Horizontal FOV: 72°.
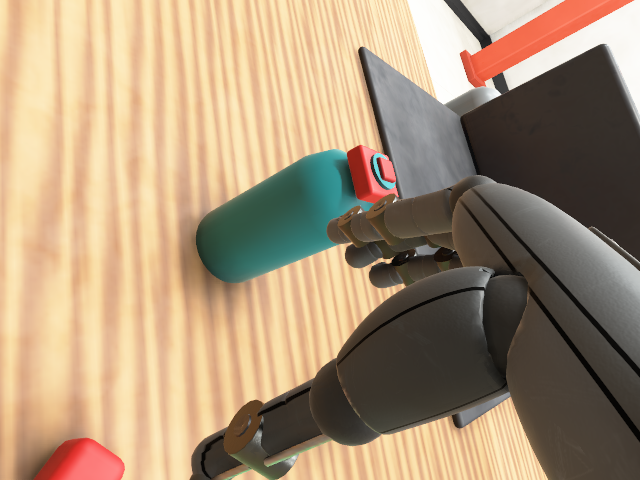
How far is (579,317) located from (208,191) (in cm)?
36.7

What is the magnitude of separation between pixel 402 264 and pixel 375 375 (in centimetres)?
9.9

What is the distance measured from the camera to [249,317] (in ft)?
1.275

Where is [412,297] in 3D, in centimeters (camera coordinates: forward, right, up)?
(8.4, 1.8, -1.1)

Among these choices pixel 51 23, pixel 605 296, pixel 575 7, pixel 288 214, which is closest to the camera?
pixel 605 296

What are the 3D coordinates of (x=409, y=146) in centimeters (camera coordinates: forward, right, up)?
(75.7, 15.4, 16.1)

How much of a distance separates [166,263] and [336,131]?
349 millimetres

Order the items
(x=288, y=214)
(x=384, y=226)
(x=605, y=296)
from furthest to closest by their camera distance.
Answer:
(x=288, y=214), (x=384, y=226), (x=605, y=296)

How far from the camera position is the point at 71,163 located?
311 mm

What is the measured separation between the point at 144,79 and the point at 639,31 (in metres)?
6.015

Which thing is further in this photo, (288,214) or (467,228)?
(288,214)

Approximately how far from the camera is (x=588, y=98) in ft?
2.839

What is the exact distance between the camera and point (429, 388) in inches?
3.10

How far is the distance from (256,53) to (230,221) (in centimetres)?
27.8

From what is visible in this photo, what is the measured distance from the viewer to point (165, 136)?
382 mm

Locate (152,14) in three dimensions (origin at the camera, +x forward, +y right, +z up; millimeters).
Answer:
(416, -159, 214)

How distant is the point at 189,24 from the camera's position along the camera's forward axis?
45.1 cm

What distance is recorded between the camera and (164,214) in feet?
1.167

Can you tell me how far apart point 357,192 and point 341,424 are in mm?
209

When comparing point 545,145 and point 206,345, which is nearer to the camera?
point 206,345

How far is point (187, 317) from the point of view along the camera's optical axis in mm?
342

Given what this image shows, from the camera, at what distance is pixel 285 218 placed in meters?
0.307

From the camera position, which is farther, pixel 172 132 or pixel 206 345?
pixel 172 132
